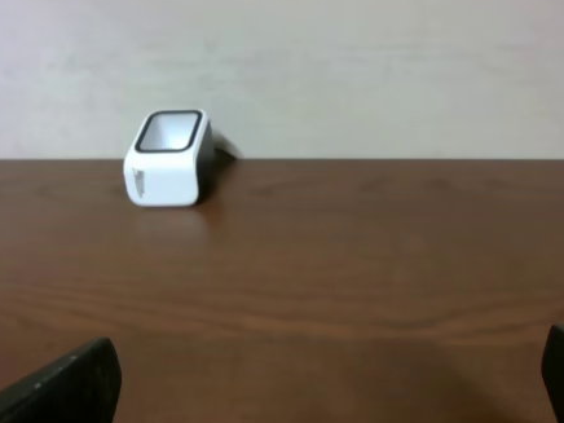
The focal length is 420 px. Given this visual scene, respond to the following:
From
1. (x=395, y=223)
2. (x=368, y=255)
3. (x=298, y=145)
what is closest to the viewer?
(x=368, y=255)

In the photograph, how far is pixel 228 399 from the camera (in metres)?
0.284

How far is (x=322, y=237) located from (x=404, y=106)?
0.247 meters

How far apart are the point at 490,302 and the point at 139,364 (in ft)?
0.928

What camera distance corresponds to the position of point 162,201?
52.6cm

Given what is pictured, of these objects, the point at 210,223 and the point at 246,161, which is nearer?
the point at 210,223

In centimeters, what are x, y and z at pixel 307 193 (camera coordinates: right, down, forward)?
(3.3, -2.3, 53.2)

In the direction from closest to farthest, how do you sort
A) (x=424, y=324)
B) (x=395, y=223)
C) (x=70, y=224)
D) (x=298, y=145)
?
(x=424, y=324) < (x=395, y=223) < (x=70, y=224) < (x=298, y=145)

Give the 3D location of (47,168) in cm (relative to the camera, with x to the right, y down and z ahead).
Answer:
(-35.2, -6.5, 66.9)

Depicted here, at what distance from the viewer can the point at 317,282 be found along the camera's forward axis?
1.247ft

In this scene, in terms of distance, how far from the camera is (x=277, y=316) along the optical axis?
348 mm

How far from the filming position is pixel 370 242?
42.8cm

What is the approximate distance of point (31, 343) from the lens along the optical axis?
0.349 metres

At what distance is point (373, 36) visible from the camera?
531 mm

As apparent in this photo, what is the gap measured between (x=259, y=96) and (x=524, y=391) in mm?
477

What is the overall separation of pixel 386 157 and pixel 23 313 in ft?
1.545

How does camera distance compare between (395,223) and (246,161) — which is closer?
(395,223)

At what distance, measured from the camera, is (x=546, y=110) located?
535mm

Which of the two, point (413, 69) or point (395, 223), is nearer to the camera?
point (395, 223)

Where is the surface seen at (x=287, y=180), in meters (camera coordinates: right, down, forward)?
(0.010, -0.042, 0.571)

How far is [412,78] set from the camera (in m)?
0.547

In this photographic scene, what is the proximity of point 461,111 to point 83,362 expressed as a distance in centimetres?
57.6

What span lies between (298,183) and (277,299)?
22.7 cm
